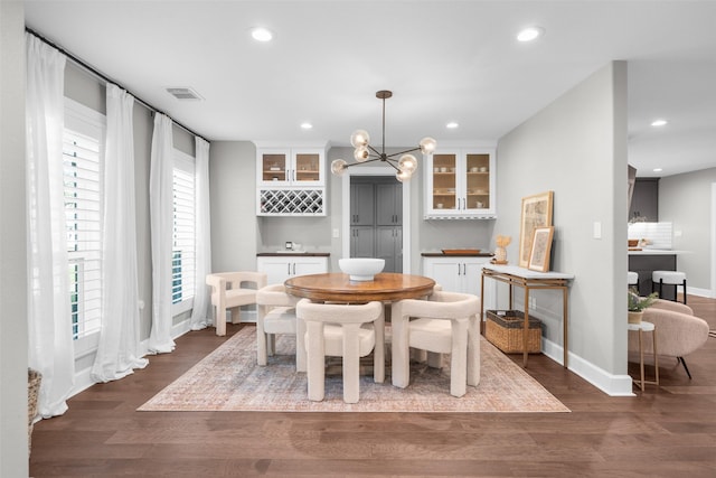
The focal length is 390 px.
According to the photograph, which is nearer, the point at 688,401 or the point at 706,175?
the point at 688,401

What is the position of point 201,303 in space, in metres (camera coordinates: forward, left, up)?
(4.99, 2.00, -0.83)

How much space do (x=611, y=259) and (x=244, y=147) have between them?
4.49m

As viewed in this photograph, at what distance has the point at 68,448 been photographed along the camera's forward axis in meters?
2.13

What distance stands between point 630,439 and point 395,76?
2932mm

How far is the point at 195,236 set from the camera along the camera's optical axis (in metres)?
4.99

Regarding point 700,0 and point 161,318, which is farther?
point 161,318

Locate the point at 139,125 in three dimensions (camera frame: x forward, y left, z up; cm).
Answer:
(382, 214, 111)

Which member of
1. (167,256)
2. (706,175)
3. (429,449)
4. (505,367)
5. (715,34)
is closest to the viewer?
(429,449)

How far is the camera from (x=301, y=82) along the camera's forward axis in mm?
3303

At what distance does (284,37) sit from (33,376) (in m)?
2.43

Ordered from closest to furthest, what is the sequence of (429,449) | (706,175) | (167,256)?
(429,449) < (167,256) < (706,175)

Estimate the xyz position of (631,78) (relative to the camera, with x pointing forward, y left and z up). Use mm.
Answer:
(3318, -2331, 1363)

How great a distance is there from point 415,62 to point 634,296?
8.27 feet

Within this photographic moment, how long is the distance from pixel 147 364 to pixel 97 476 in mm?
1760

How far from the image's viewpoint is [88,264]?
10.2 ft

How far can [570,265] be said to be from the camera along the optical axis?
3516mm

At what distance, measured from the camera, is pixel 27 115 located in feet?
7.77

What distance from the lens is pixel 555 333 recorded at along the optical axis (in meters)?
3.75

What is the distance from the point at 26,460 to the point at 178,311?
3.21 metres

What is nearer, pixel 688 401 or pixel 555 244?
pixel 688 401

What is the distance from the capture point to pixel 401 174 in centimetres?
362

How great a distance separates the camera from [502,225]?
518cm
